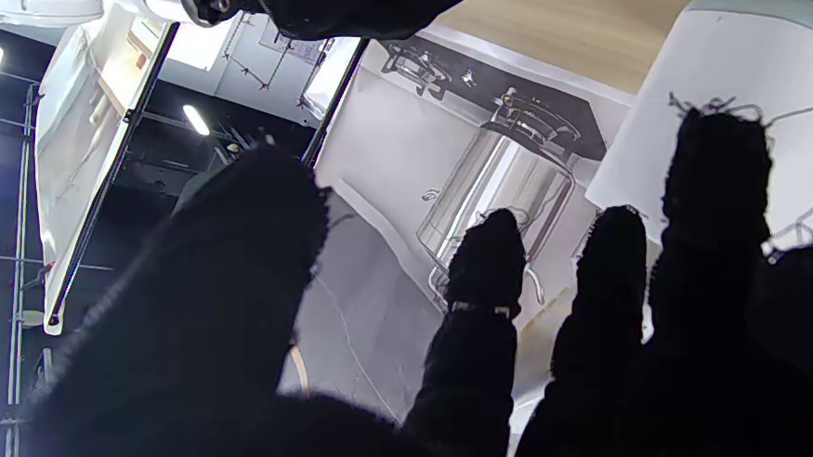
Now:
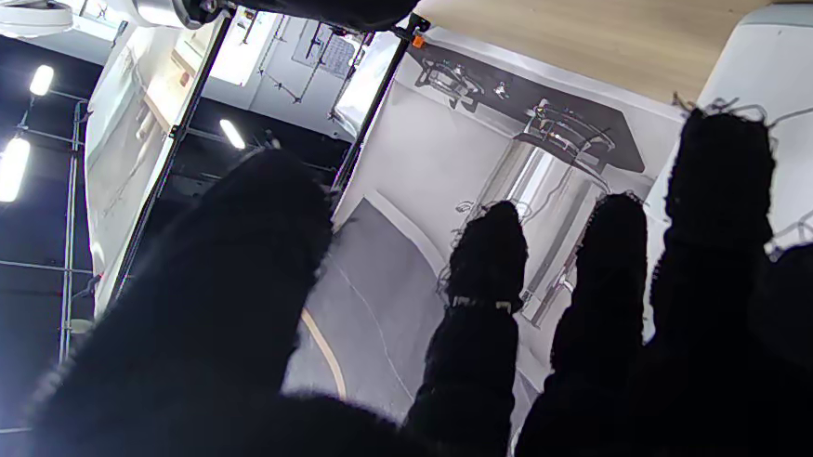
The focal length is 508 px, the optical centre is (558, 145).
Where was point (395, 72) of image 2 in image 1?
[361, 58]
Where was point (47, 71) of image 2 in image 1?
out of view
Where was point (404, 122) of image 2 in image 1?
[370, 108]
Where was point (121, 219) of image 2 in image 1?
[73, 207]
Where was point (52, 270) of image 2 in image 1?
[4, 260]
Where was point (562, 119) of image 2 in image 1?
[529, 108]
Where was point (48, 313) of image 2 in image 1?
[1, 304]
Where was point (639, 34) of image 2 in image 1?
[597, 22]
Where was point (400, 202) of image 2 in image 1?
[366, 190]
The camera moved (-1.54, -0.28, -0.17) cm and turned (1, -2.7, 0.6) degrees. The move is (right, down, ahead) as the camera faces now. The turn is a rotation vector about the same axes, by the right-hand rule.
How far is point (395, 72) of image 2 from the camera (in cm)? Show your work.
In image 1: (361, 58)
Lens distortion: small
Without the rotation = (361, 58) rotated by (-1, 2.7, -0.6) degrees = (388, 70)
Disparity in x = 388 - 395 = -7 px, too small to triangulate
Estimated depth ≈ 117.8 cm
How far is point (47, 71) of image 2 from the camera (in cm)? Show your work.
In image 1: out of view, so can't triangulate
Estimated depth ≈ 419.8 cm
